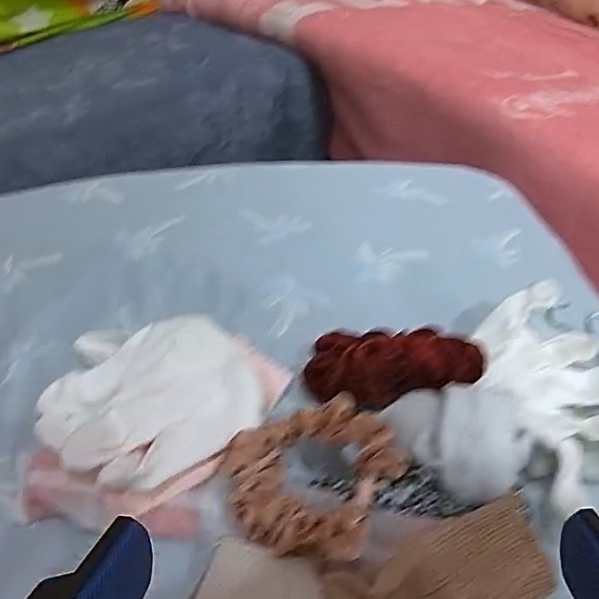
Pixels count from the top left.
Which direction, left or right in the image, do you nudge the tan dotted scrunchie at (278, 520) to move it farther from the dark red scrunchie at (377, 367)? left
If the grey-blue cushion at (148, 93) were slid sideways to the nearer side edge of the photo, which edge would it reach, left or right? left
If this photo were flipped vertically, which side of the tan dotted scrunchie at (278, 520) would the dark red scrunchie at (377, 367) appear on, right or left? right
